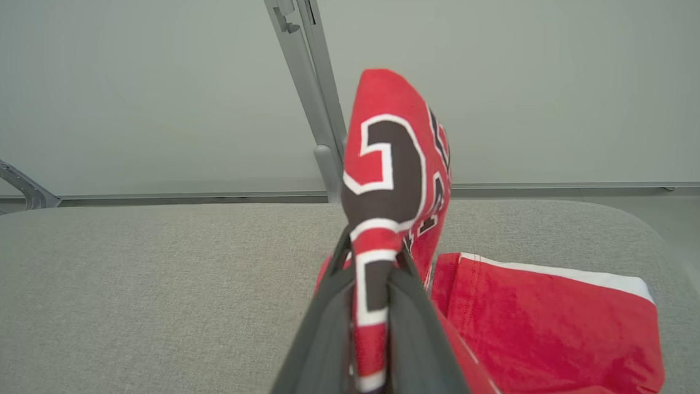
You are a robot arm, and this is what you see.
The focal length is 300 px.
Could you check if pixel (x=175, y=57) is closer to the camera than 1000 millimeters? yes
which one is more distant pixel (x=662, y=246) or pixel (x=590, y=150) pixel (x=590, y=150)
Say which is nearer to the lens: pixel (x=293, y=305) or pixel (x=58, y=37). pixel (x=293, y=305)
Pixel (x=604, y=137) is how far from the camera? 554 millimeters
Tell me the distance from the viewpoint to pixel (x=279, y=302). 310 millimeters
